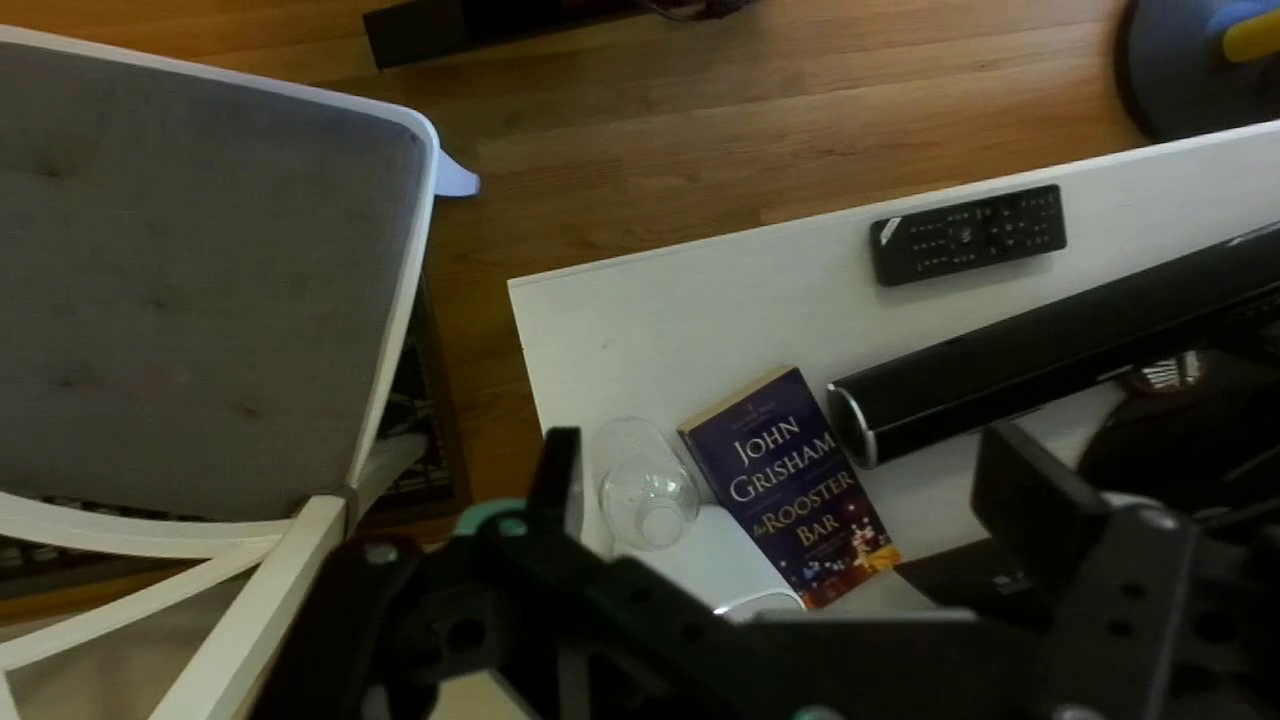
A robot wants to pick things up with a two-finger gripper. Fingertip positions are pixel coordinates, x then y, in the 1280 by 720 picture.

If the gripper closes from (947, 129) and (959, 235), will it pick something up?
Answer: No

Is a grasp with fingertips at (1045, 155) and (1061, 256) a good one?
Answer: No

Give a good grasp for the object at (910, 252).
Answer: [[954, 176], [969, 280]]

